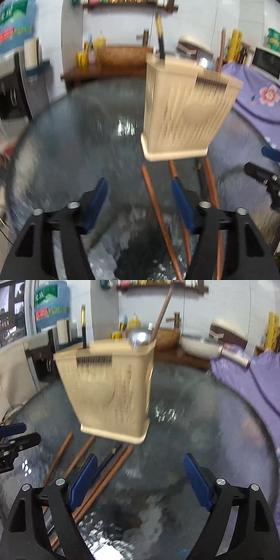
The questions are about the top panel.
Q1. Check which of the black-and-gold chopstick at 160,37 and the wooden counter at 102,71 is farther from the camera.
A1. the wooden counter

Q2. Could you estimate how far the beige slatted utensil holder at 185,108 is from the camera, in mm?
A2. 160 mm

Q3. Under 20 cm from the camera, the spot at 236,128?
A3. no

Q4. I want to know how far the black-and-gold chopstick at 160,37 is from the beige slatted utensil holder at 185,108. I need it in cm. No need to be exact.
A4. 11 cm

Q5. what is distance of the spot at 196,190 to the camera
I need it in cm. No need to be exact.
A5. 19 cm

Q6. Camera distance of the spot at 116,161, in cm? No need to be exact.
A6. 22 cm

